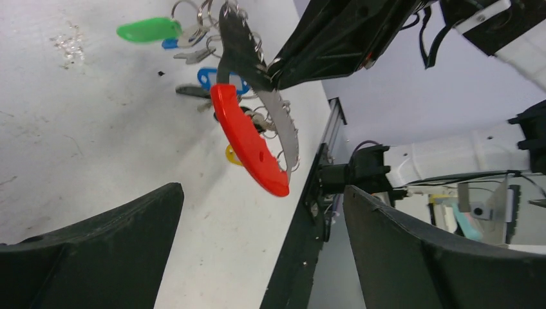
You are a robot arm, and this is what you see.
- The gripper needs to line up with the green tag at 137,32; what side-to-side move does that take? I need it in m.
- Left by 0.113 m
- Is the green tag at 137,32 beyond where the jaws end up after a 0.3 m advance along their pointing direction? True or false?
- False
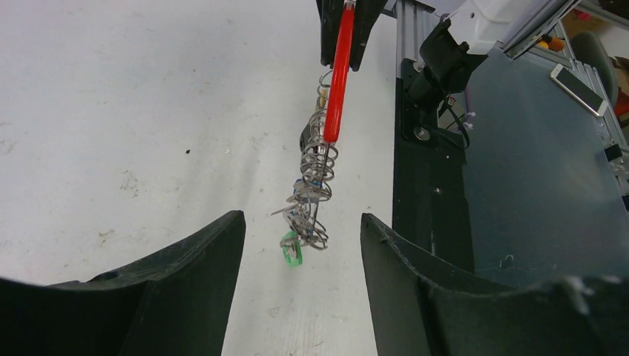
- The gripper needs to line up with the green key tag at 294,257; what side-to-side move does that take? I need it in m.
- Left by 0.020 m
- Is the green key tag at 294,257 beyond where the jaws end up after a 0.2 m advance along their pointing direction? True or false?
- False
